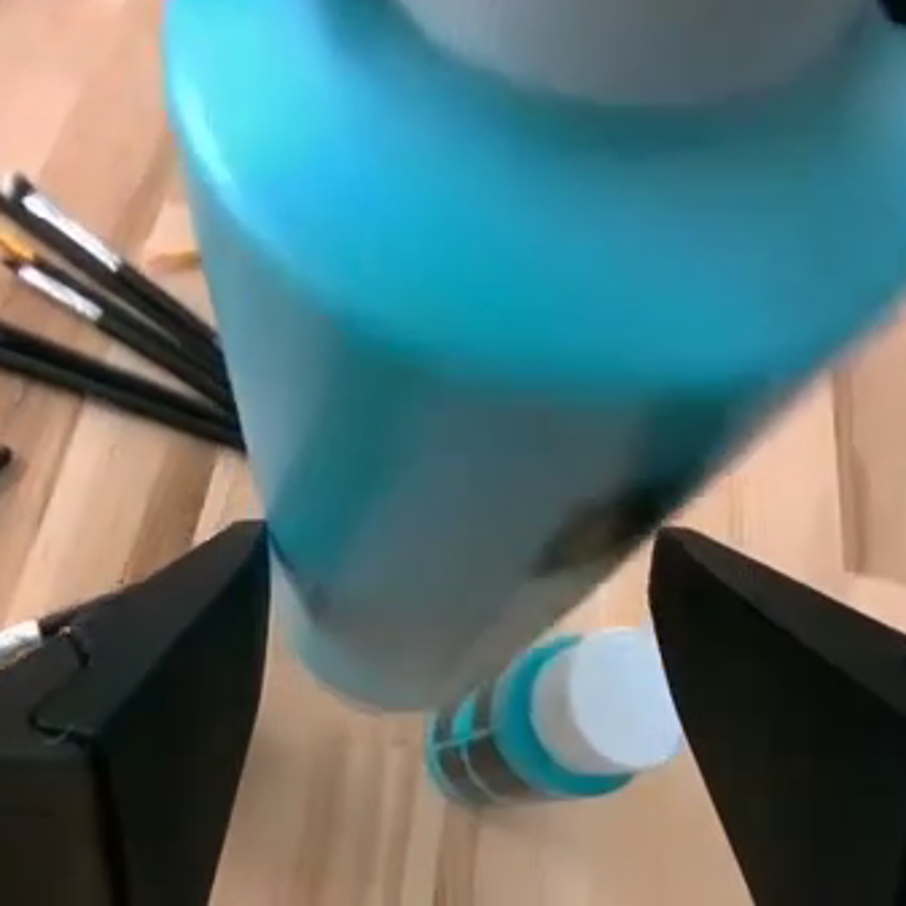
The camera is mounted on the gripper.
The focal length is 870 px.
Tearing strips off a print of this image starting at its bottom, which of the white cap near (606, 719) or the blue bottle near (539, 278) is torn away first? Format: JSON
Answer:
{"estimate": "the white cap"}
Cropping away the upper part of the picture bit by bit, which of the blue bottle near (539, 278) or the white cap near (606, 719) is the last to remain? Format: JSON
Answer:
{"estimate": "the white cap"}
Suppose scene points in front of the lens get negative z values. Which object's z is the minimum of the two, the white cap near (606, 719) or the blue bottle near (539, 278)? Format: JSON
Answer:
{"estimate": "the white cap"}
